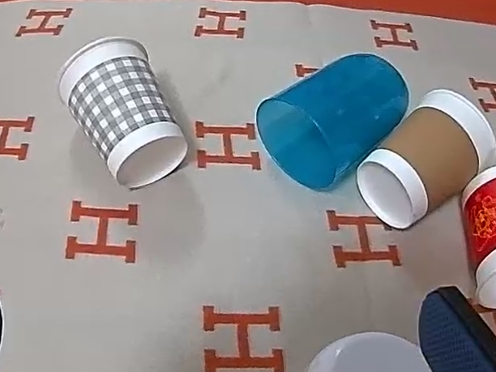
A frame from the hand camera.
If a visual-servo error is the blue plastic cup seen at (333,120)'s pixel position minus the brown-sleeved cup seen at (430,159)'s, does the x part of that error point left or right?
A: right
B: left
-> B: left
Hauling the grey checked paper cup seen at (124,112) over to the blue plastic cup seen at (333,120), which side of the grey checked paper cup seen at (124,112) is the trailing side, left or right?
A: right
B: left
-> B: left
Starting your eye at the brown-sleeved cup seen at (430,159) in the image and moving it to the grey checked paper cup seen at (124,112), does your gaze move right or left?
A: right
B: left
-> B: left
